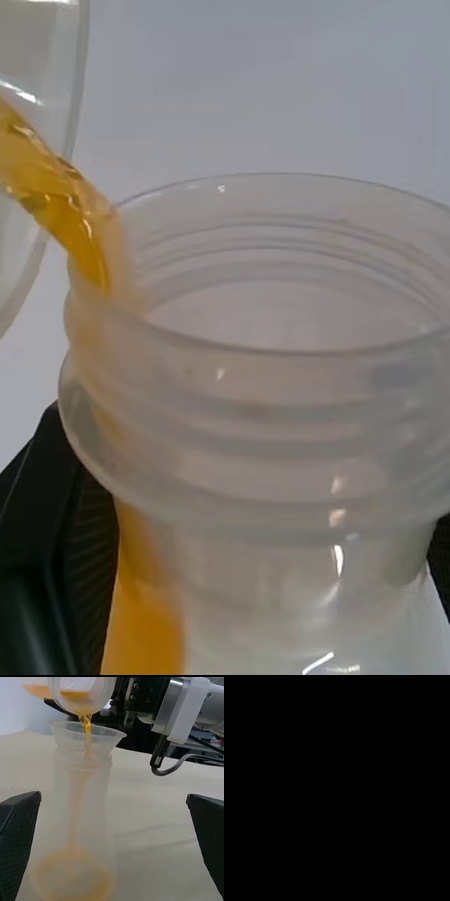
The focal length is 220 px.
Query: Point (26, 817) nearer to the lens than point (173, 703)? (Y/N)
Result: Y.
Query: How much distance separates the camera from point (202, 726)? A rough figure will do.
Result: 10 in.
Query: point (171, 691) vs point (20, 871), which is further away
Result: Point (171, 691).
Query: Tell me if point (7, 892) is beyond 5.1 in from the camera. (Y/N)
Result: N.
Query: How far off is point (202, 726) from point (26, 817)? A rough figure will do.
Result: 9 in.
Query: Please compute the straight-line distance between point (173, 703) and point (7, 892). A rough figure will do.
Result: 7 in.
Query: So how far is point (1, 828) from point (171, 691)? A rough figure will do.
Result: 7 in.
